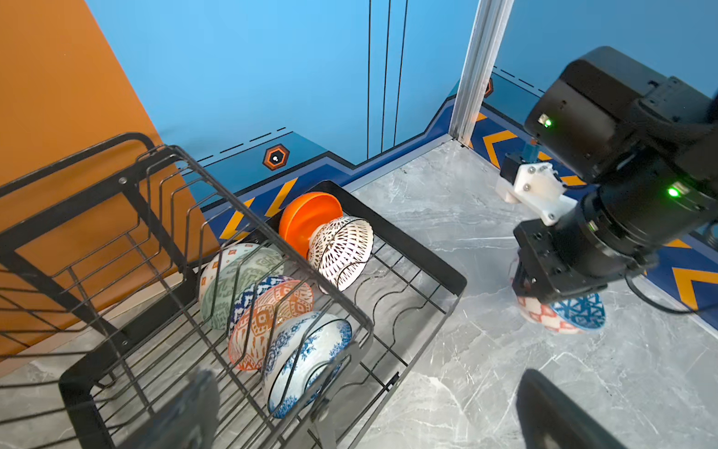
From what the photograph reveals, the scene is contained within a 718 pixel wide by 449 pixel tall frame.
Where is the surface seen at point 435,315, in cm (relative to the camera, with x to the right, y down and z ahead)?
(11.1, 12.2, 44.7)

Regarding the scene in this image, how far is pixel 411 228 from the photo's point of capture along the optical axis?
22.14 inches

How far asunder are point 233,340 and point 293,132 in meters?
0.301

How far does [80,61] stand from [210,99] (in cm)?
12.3

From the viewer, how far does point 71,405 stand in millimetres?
347

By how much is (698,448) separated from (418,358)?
0.344 m

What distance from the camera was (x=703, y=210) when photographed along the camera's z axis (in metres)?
0.175

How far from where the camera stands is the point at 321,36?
427mm

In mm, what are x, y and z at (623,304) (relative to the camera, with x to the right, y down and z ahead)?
(413, 116, 472)

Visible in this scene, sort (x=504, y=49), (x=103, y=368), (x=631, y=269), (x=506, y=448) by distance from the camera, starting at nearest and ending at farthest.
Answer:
(x=631, y=269) → (x=506, y=448) → (x=103, y=368) → (x=504, y=49)

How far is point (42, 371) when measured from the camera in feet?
1.395

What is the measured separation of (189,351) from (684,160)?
52.6 cm

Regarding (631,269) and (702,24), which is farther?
(702,24)

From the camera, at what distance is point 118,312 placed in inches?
19.07

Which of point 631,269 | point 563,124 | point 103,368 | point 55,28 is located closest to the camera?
point 563,124

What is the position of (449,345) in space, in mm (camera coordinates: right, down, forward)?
(128, 159, 438)

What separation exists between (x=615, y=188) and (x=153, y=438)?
277 mm

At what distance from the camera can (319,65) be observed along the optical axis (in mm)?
453

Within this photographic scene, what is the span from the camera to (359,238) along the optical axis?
468 millimetres

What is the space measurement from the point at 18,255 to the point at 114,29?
0.210 meters

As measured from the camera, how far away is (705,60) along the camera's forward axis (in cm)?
38.0

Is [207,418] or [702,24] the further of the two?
[702,24]

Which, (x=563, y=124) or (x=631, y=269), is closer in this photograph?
(x=563, y=124)
